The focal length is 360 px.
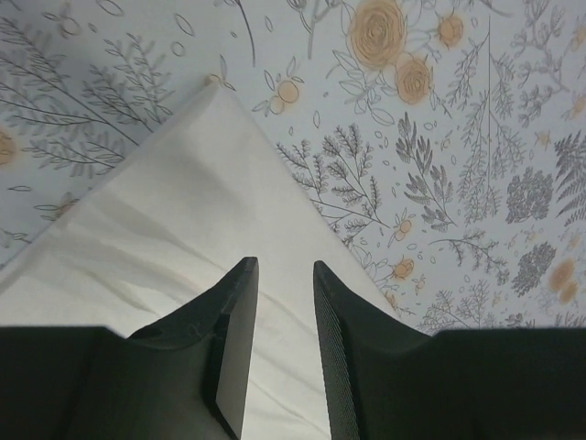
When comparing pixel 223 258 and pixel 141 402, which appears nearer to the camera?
pixel 141 402

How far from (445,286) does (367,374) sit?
305 mm

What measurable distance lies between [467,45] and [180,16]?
0.185m

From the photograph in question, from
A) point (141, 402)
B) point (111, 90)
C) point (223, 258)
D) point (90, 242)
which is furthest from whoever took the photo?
point (223, 258)

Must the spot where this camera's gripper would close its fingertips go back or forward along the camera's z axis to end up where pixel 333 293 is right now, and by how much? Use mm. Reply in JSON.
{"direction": "back", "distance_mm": 47}

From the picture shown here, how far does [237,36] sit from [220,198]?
0.086 meters

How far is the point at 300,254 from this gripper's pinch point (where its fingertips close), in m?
0.097

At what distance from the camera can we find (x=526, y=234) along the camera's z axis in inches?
13.43

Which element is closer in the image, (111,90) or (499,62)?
(111,90)

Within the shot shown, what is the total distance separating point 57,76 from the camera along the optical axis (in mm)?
158

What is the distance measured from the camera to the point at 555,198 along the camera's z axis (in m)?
0.338

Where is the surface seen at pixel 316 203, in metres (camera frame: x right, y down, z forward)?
(0.020, -0.013, 0.236)

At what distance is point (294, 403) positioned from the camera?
0.975ft

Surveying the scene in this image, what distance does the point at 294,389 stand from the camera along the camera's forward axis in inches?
11.44

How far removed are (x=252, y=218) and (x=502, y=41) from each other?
0.698 ft

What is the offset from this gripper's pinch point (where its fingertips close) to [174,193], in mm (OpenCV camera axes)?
(-60, -34, 48)

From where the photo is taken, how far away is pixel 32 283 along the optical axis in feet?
0.607

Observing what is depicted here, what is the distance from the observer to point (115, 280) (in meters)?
0.202

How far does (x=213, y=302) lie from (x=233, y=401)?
0.025 m

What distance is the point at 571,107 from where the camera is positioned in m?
0.300

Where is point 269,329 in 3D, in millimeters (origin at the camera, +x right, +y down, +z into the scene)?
(-12, 76, 258)

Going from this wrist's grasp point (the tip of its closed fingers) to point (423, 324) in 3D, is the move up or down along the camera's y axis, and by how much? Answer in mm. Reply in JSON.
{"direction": "down", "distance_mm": 74}

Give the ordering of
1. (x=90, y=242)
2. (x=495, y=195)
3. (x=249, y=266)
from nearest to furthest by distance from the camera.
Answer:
(x=249, y=266) → (x=90, y=242) → (x=495, y=195)

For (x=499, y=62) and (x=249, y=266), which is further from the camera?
(x=499, y=62)

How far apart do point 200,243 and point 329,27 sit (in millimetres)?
142

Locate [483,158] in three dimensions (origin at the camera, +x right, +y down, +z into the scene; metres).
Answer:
(0.156, -0.051, 0.281)

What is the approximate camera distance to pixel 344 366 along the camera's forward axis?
0.205 feet
